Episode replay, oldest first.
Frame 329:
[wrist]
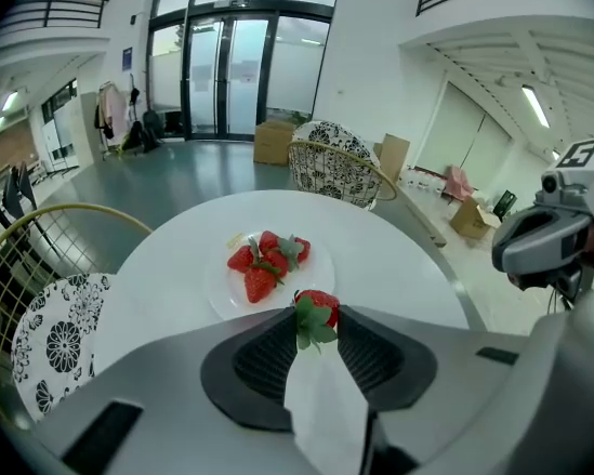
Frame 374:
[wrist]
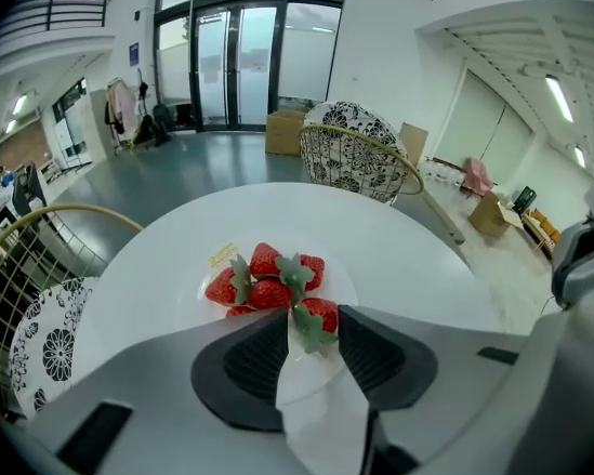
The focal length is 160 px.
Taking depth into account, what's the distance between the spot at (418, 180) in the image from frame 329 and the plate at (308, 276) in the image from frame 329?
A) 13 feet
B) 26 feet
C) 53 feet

A)

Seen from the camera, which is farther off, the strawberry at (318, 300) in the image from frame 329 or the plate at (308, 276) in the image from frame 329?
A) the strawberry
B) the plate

B)

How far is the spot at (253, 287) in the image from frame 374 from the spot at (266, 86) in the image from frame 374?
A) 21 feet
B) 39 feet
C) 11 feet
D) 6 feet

C)

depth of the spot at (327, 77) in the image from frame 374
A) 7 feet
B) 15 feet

A)

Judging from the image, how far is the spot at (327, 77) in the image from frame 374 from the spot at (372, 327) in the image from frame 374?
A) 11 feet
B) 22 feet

A)

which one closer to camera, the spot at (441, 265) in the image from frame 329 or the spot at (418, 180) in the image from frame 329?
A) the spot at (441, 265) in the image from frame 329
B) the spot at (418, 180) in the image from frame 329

A)

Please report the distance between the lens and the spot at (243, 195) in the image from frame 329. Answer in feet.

1 foot.

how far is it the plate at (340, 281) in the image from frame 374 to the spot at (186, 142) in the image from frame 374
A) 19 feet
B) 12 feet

B)

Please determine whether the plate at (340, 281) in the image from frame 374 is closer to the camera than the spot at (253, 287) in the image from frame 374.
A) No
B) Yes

A)

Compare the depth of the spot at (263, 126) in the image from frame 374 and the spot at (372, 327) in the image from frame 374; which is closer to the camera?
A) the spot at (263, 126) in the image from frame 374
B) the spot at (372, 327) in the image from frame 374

B)

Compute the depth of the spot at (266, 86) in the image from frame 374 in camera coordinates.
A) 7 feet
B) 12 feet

A)

